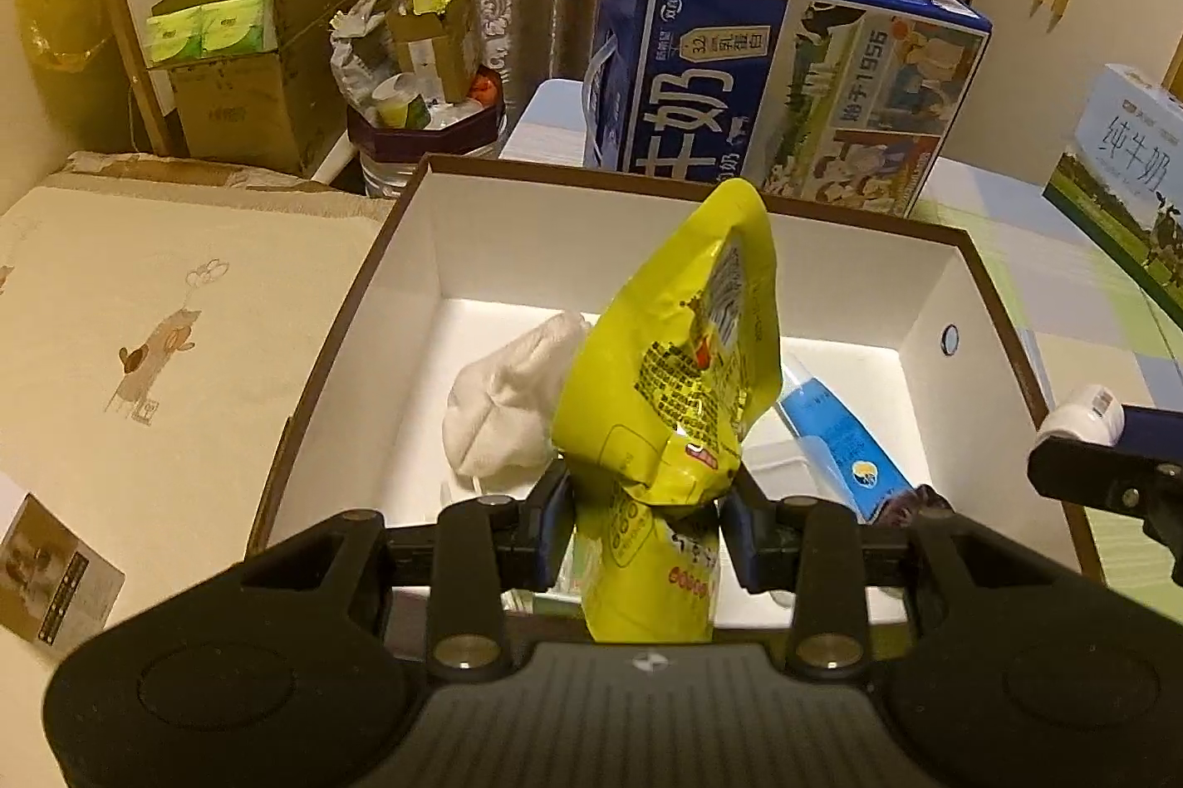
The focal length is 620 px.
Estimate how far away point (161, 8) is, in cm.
73.1
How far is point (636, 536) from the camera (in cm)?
12.3
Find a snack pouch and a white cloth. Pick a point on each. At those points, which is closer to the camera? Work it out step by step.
Snack pouch: pixel (675, 371), depth ≈ 12.6 cm
White cloth: pixel (505, 398), depth ≈ 30.5 cm
Compare the depths: 12.6 < 30.5
Closer to the camera: snack pouch
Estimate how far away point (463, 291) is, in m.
0.411
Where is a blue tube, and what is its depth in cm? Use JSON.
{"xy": [810, 409], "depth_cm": 36.8}
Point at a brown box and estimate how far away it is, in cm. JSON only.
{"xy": [270, 109], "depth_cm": 88.1}
